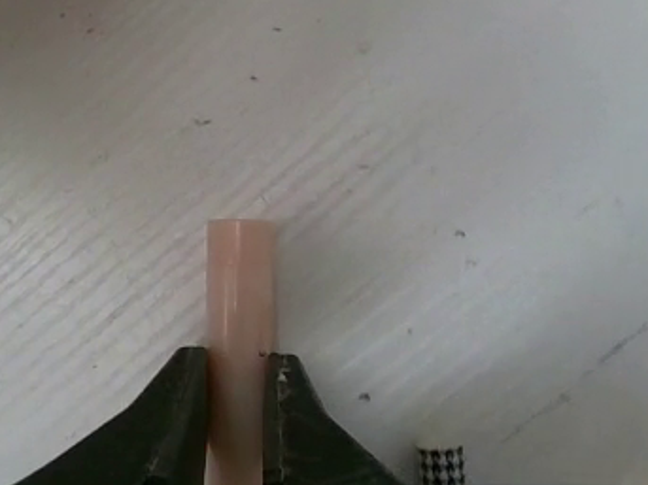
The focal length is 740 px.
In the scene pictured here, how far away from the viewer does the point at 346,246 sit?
6.06 inches

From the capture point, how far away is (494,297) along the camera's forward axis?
6.05 inches

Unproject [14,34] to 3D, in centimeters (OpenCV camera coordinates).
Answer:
(-6.6, -4.4, 15.6)

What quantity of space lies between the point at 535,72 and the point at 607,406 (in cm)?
6.9

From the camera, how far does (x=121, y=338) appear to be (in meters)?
0.152

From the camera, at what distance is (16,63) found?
0.155 metres

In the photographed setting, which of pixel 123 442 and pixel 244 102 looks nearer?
pixel 123 442

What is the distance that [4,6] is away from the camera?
0.156 metres

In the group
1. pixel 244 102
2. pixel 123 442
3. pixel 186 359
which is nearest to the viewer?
pixel 123 442

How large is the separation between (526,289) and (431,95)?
0.044m

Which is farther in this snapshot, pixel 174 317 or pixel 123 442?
pixel 174 317

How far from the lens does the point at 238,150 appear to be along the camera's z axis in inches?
6.10

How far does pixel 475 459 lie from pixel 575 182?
6.0 cm

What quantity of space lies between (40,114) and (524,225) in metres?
0.103

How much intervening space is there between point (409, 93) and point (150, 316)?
0.232 feet

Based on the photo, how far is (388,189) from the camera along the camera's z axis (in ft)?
0.508

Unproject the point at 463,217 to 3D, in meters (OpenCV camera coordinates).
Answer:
(0.028, -0.005, 0.155)

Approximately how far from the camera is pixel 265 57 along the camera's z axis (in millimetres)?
156

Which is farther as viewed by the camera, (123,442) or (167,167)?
(167,167)

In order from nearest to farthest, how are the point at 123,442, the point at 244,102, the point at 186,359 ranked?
1. the point at 123,442
2. the point at 186,359
3. the point at 244,102

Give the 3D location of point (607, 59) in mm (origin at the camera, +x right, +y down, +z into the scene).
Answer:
(57, -37, 157)

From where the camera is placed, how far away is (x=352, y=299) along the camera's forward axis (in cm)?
15.3

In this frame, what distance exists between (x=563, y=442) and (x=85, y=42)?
129mm
